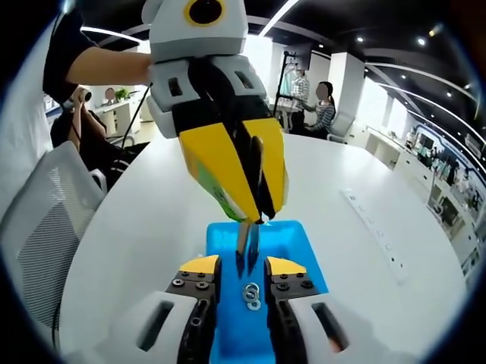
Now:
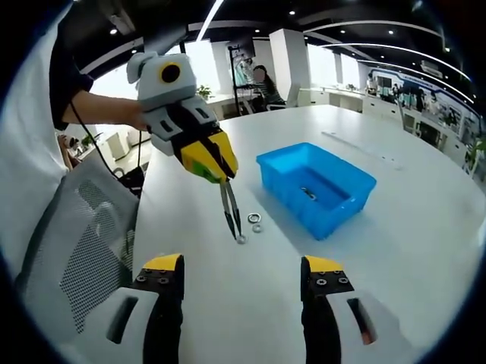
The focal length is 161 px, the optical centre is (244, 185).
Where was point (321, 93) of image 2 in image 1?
[362, 131]
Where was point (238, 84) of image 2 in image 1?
[281, 92]
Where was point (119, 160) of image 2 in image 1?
[144, 123]
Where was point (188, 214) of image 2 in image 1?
[125, 247]
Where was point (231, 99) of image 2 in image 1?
[271, 105]
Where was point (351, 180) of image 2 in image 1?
hidden
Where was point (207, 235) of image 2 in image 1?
[126, 282]
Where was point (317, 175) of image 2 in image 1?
hidden
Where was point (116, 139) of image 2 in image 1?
hidden
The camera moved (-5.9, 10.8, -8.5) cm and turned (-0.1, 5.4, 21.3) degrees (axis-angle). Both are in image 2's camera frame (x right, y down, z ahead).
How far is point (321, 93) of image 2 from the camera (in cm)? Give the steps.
Match in image 1: (362, 131)
Lens distortion: too large to triangulate
Depth by eye: about 252.8 cm
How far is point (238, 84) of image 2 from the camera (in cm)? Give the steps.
Match in image 1: (281, 92)
Lens distortion: too large to triangulate
Depth by eye: about 169.9 cm
